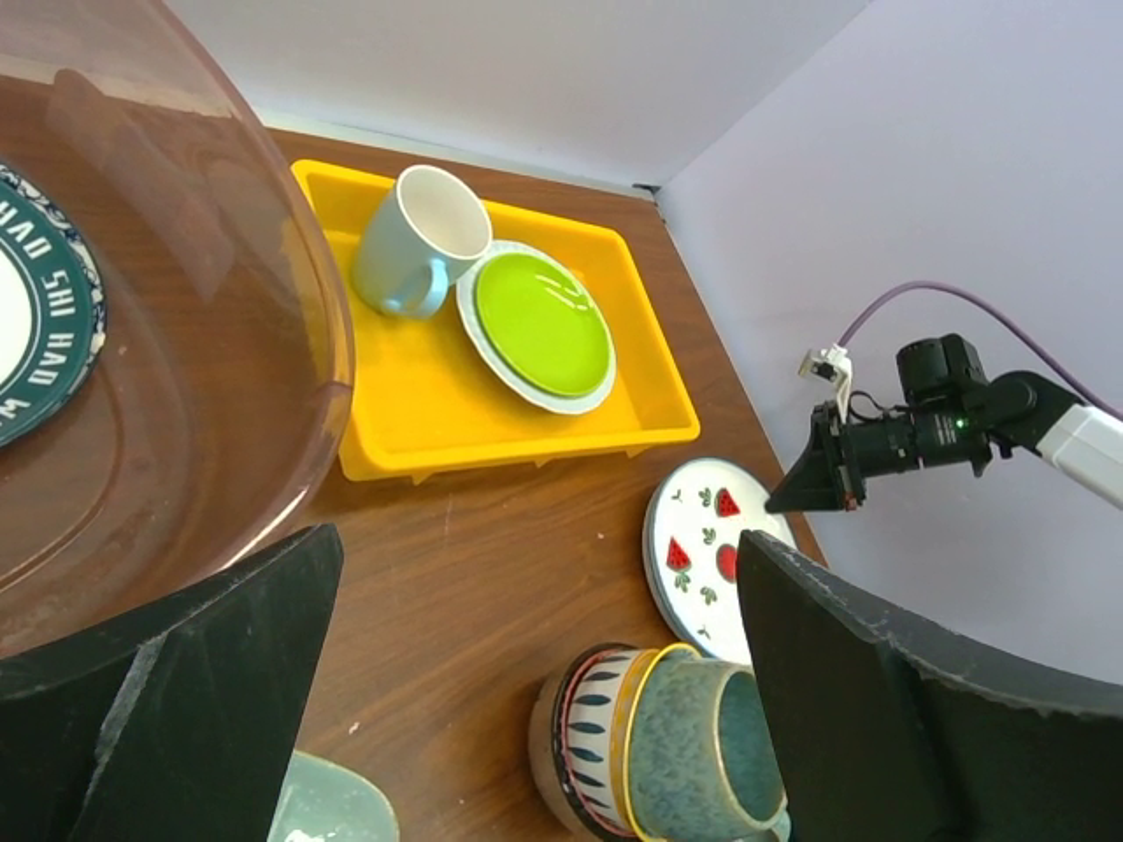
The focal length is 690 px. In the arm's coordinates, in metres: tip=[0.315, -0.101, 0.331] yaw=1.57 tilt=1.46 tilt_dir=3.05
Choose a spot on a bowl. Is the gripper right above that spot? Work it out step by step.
Bowl: at (197, 437)
Going straight down, the gripper lands at: (181, 736)
Error right in the image ≈ -0.039 m (measured in the arm's xy plane; from this camera angle, the point appears right of the landing spot)
Error up in the image ≈ 0.169 m
Image right, in the arm's axes = (cos(yaw), sin(yaw)) = (cos(1.57), sin(1.57)) = (0.001, 1.000)
Image up, in the arm's axes = (-sin(yaw), cos(yaw)) = (-1.000, 0.001)
Move = error right * image right + error up * image up = -0.039 * (0.001, 1.000) + 0.169 * (-1.000, 0.001) = (-0.169, -0.039) m
New position = tip + move = (0.315, -0.101) + (-0.169, -0.039) = (0.146, -0.140) m
Length of the move = sqrt((-0.169)^2 + (-0.039)^2) = 0.173 m
Lined up (within 0.02 m)? 0.173 >= 0.02, so no
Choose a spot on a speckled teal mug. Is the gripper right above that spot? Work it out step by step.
Speckled teal mug: at (704, 772)
Going straight down, the gripper lands at: (181, 736)
Error right in the image ≈ 0.240 m
Error up in the image ≈ -0.015 m
Image right, in the arm's axes = (cos(yaw), sin(yaw)) = (cos(1.57), sin(1.57)) = (0.001, 1.000)
Image up, in the arm's axes = (-sin(yaw), cos(yaw)) = (-1.000, 0.001)
Move = error right * image right + error up * image up = 0.240 * (0.001, 1.000) + (-0.015) * (-1.000, 0.001) = (0.015, 0.240) m
New position = tip + move = (0.315, -0.101) + (0.015, 0.240) = (0.330, 0.139) m
Length of the move = sqrt(0.015^2 + 0.240^2) = 0.240 m
Lined up (within 0.02 m)? 0.240 >= 0.02, so no
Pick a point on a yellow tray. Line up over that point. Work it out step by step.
Yellow tray: at (430, 411)
Going straight down, the gripper lands at: (181, 736)
Error right in the image ≈ 0.115 m
Error up in the image ≈ 0.254 m
Image right, in the arm's axes = (cos(yaw), sin(yaw)) = (cos(1.57), sin(1.57)) = (0.001, 1.000)
Image up, in the arm's axes = (-sin(yaw), cos(yaw)) = (-1.000, 0.001)
Move = error right * image right + error up * image up = 0.115 * (0.001, 1.000) + 0.254 * (-1.000, 0.001) = (-0.254, 0.115) m
New position = tip + move = (0.315, -0.101) + (-0.254, 0.115) = (0.061, 0.014) m
Length of the move = sqrt((-0.254)^2 + 0.115^2) = 0.279 m
Lined up before moving (within 0.02 m)? 0.279 >= 0.02, so no
